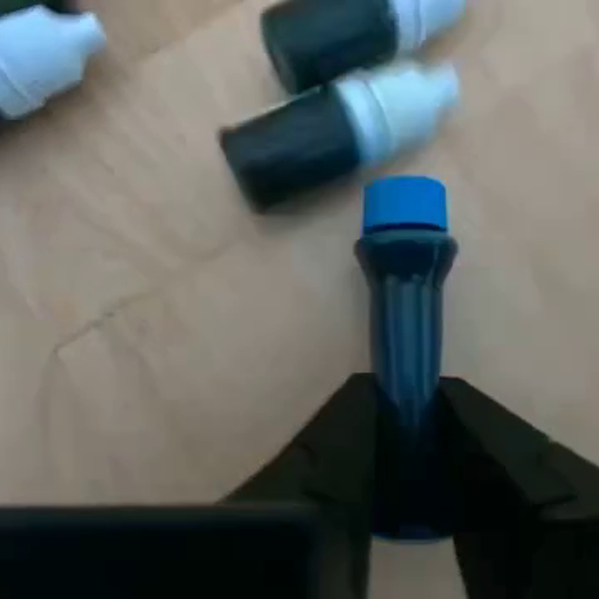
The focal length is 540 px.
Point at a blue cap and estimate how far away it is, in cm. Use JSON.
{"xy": [403, 198], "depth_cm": 9.5}
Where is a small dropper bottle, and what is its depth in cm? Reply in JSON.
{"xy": [363, 118], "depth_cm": 10.3}
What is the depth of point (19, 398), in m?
0.105
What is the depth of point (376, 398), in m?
0.093
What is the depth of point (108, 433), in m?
0.105
